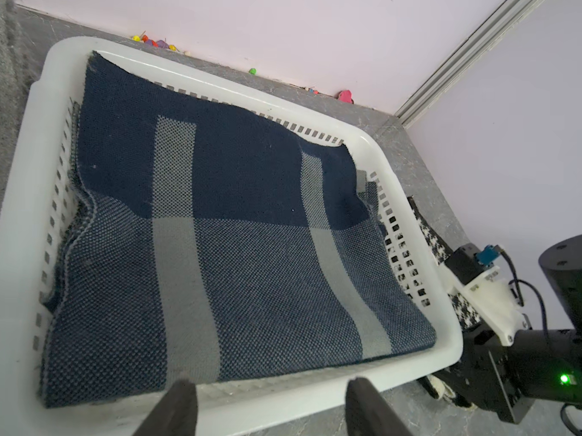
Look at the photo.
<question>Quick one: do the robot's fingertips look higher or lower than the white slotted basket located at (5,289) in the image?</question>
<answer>lower</answer>
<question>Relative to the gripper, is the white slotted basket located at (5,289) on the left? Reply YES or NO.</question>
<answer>YES</answer>
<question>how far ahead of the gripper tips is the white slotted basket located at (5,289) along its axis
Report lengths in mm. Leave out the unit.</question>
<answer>40</answer>
